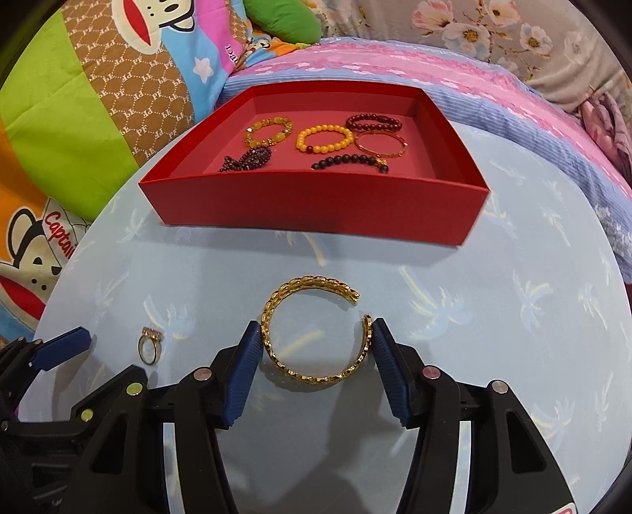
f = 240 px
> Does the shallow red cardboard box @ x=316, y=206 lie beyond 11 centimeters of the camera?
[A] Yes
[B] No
A
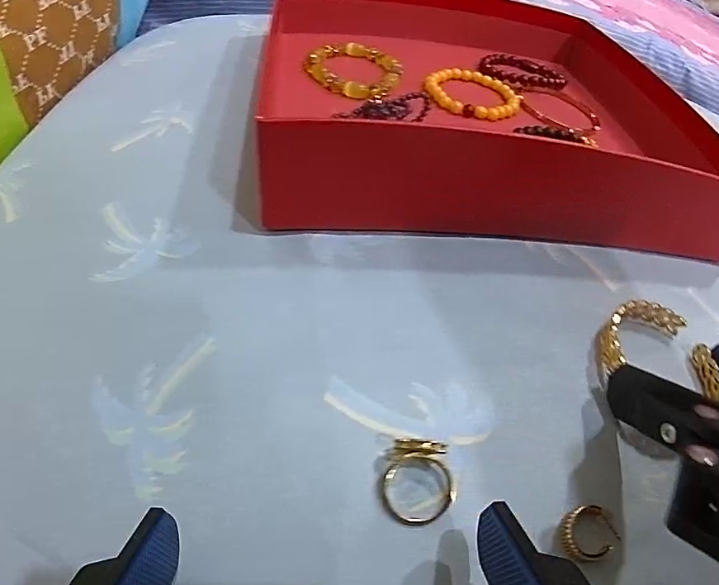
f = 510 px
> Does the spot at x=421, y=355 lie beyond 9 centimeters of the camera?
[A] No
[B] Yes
B
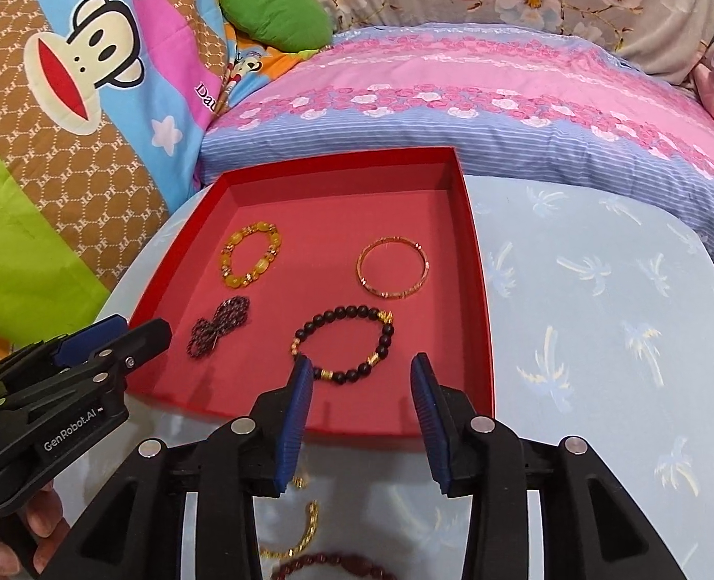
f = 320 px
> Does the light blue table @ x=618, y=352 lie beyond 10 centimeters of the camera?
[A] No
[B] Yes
B
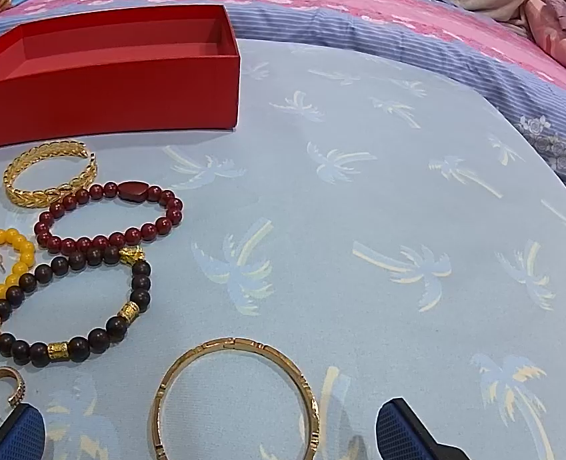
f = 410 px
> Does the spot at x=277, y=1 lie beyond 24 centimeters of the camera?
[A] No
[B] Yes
B
